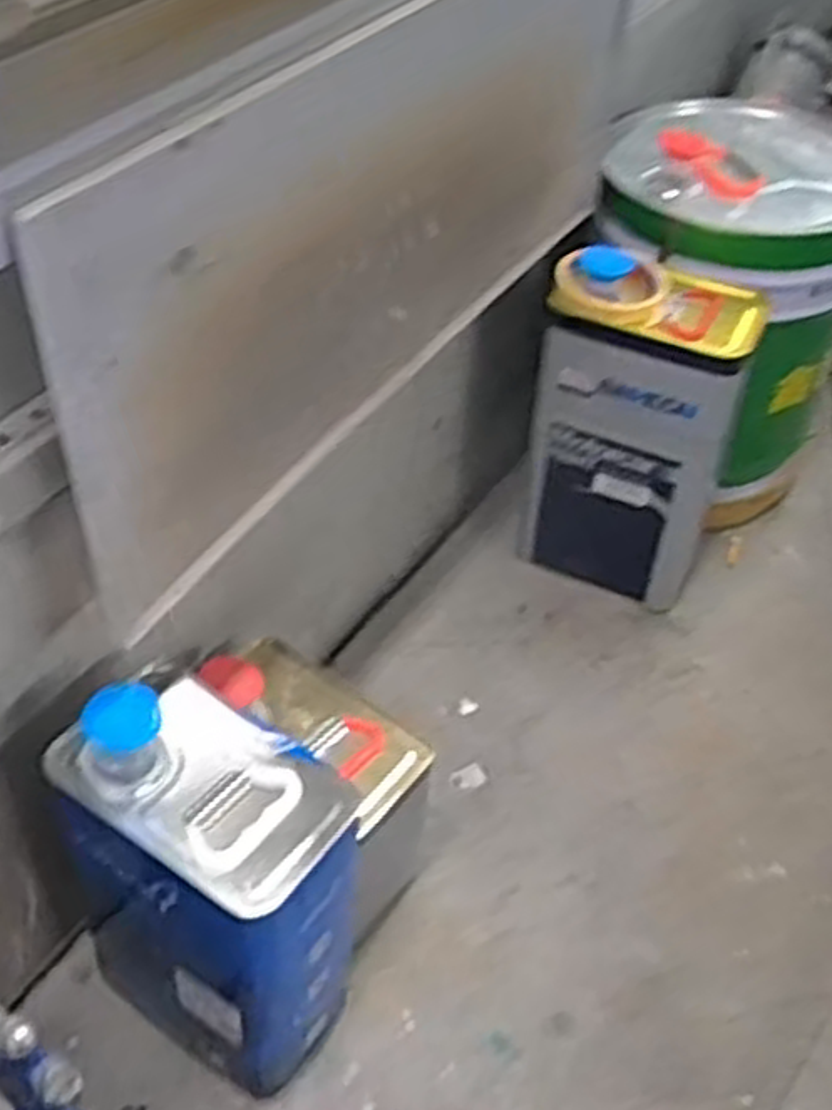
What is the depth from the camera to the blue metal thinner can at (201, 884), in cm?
75.3
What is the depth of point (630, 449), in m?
1.03
